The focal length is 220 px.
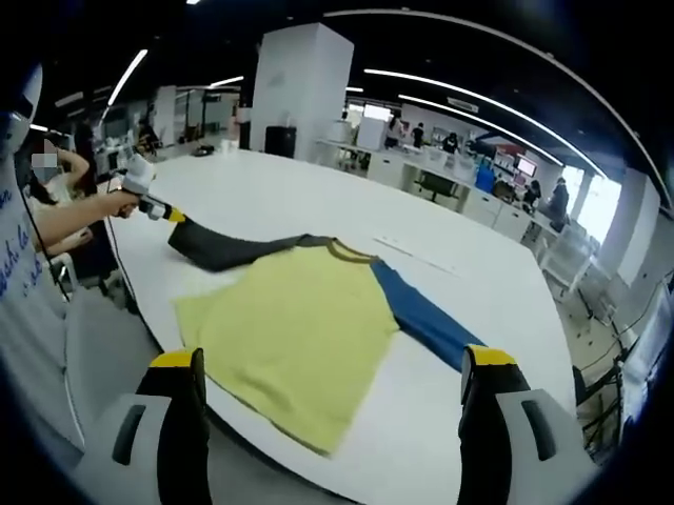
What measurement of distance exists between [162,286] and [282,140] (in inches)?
105.84

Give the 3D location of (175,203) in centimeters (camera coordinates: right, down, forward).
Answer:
(-58.5, -18.8, 66.5)

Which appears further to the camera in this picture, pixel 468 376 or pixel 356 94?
pixel 356 94

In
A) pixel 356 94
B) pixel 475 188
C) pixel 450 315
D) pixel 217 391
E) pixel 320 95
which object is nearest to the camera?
pixel 217 391

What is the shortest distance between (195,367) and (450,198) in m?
3.579

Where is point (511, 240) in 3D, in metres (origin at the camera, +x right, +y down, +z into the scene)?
(0.911, -0.069, 0.869)

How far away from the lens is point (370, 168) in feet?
7.954

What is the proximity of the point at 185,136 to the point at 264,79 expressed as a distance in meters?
3.959

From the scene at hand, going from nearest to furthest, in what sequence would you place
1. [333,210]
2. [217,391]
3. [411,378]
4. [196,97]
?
[217,391], [411,378], [333,210], [196,97]

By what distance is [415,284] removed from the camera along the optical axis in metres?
0.493

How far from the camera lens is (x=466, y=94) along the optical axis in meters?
3.750

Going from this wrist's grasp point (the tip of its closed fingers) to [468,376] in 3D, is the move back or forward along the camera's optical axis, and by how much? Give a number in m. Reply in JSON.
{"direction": "back", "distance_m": 0.048}

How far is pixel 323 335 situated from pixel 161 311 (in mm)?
304

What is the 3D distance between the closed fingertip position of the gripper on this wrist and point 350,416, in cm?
19.5

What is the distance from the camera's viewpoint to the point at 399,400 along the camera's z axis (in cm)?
26.4

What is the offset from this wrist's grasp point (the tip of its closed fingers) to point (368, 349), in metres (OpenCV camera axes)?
(0.046, 0.100, 0.208)

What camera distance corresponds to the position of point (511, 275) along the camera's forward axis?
596 millimetres

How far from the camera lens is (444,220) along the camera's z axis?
882 mm

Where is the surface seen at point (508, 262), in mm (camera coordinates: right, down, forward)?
(681, 33, 670)

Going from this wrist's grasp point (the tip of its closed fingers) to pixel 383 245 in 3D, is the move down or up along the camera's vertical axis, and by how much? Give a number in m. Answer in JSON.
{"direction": "up", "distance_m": 0.079}

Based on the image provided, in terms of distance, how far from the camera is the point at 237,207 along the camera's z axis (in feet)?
2.244

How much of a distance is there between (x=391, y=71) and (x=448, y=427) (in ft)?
18.712

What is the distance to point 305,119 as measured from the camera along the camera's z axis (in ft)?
8.299

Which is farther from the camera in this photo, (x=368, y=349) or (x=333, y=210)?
(x=333, y=210)

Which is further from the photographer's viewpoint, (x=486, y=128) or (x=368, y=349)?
(x=486, y=128)

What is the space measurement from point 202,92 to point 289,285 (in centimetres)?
698.7

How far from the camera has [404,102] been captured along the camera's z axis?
5.446 meters
